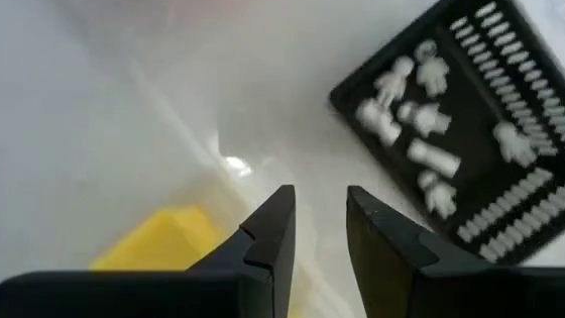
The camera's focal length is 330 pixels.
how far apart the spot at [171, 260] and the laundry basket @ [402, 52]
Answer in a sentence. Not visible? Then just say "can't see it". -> can't see it
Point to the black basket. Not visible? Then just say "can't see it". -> [459, 120]
